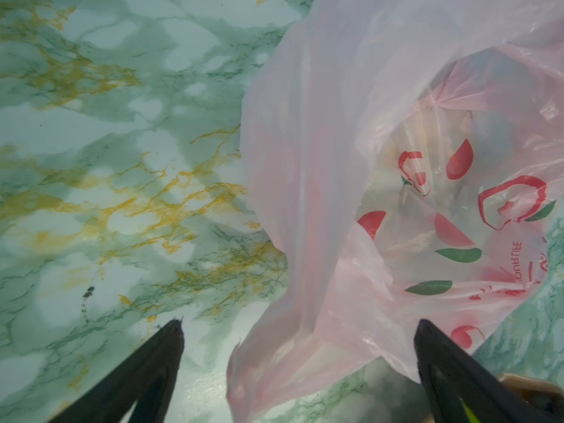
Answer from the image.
the point at x=200, y=124 distance from lens - 185 millimetres
Distance (the point at x=233, y=146, the point at x=154, y=220) - 79 millimetres
range offset the point at x=368, y=404 behind the point at x=434, y=317 - 93 millimetres
shallower of the point at x=515, y=134 and the point at x=154, y=220 - The point at x=154, y=220
